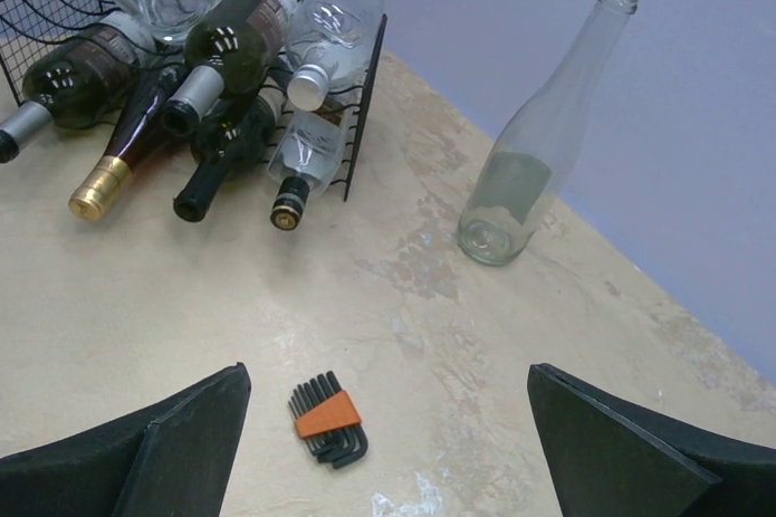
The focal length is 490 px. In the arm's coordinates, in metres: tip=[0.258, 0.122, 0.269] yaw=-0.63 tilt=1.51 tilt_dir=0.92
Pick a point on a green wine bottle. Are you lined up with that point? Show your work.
Green wine bottle: pixel (238, 37)
Where the gripper would land, going straight down: below the picture
Offset right in the picture ≈ -0.121 m
Offset up in the picture ≈ 0.373 m
Picture right, in the arm's axes = (cos(yaw), sin(yaw)) = (cos(-0.63), sin(-0.63)) = (0.808, -0.589)
Picture up, in the arm's axes = (-sin(yaw), cos(yaw)) = (0.589, 0.808)
Move = offset right × picture right + offset up × picture up = -0.121 × (0.808, -0.589) + 0.373 × (0.589, 0.808) = (0.122, 0.373) m
New position = tip + move = (0.258, 0.122) + (0.122, 0.373) = (0.380, 0.495) m
Distance to move = √(0.122² + 0.373²) = 0.392 m
Lined up (within 0.02 m)? 0.392 ≥ 0.02, so no
